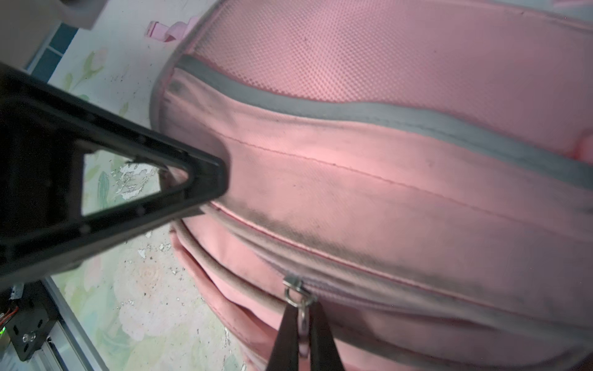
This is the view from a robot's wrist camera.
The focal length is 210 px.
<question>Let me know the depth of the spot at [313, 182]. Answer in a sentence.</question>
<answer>The photo places the spot at [313, 182] at a depth of 8.8 centimeters.</answer>
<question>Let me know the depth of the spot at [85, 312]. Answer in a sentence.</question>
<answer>The photo places the spot at [85, 312] at a depth of 27.5 centimeters.</answer>
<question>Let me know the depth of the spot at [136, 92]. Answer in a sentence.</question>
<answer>The photo places the spot at [136, 92] at a depth of 32.4 centimeters.</answer>
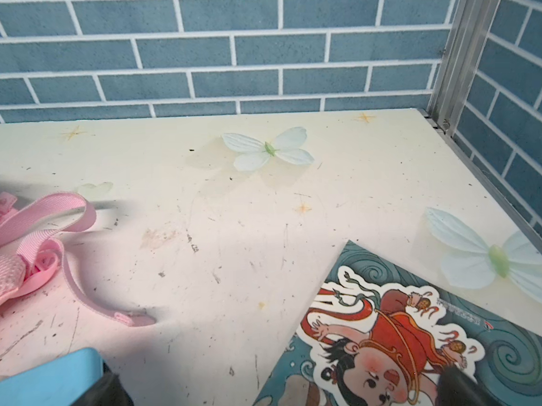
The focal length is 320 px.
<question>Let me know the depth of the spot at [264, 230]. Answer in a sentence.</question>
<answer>The photo places the spot at [264, 230] at a depth of 27.9 centimeters.</answer>
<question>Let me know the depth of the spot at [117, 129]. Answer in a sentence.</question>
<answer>The photo places the spot at [117, 129] at a depth of 41.8 centimeters.</answer>
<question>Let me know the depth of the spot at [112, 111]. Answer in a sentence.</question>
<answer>The photo places the spot at [112, 111] at a depth of 47.1 centimeters.</answer>
